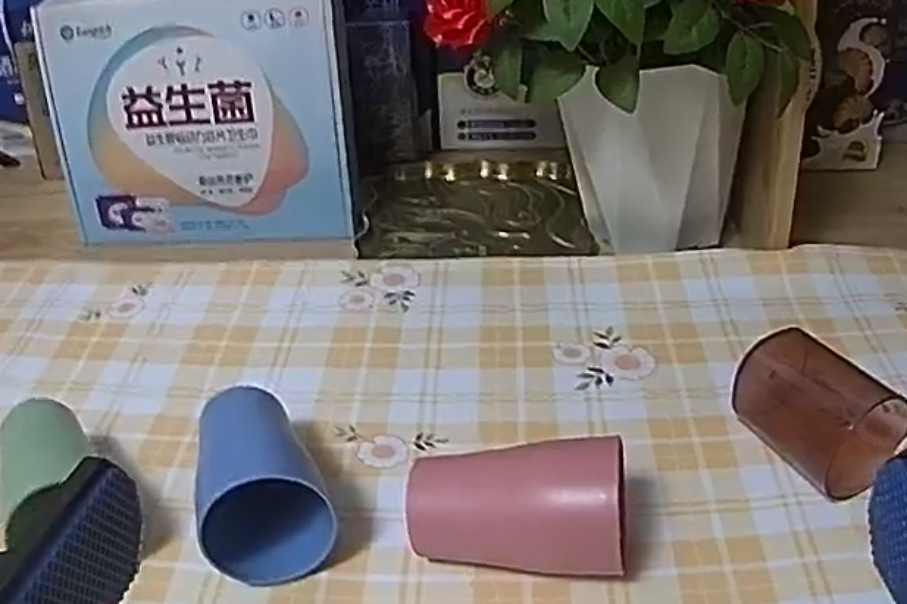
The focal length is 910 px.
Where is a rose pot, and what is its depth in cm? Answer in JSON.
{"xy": [656, 168], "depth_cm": 69.9}
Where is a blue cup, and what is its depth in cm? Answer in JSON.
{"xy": [265, 512], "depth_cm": 46.4}
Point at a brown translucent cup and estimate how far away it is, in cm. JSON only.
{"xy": [803, 400], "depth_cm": 47.4}
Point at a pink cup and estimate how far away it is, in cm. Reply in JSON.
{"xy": [534, 506], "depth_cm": 41.0}
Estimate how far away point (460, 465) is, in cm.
43.6
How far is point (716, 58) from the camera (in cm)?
62.2
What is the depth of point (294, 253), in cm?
78.0
